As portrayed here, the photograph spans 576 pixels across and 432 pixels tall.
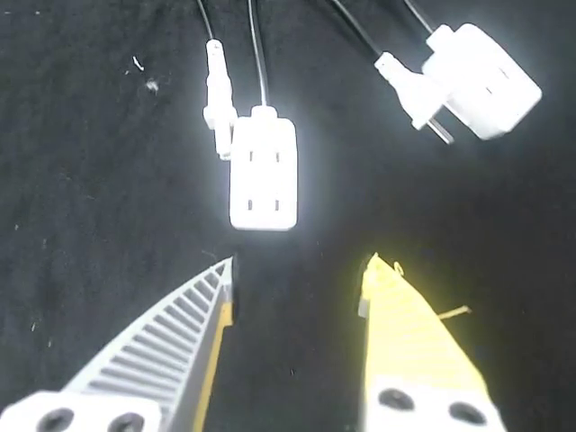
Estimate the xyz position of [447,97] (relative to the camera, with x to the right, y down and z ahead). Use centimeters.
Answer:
(7.7, -5.0, 18.5)

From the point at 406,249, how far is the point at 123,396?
151 millimetres

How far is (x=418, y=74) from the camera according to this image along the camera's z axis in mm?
199

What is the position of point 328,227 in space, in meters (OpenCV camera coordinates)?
(0.024, 0.008, 0.195)

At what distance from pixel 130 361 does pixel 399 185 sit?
5.88 inches

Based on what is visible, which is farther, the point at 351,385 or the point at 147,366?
the point at 351,385

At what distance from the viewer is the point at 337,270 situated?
0.195 m

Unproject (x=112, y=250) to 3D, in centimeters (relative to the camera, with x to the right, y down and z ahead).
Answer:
(-7.6, 1.9, 18.9)

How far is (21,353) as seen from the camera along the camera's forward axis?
0.186 metres

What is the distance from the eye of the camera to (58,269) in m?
0.188

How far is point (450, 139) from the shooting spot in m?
0.199

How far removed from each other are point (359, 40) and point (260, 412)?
183mm

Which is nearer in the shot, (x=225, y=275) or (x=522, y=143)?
(x=225, y=275)

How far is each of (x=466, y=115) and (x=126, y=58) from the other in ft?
0.531

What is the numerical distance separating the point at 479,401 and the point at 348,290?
12.1cm

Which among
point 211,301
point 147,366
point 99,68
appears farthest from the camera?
point 99,68

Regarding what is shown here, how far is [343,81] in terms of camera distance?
197 millimetres

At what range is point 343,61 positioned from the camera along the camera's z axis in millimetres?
197

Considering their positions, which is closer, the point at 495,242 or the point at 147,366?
the point at 147,366

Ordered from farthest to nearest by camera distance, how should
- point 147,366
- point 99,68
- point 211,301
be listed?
point 99,68 > point 211,301 > point 147,366

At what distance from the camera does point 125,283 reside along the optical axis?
18.9cm

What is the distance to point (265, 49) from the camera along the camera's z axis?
19.4cm
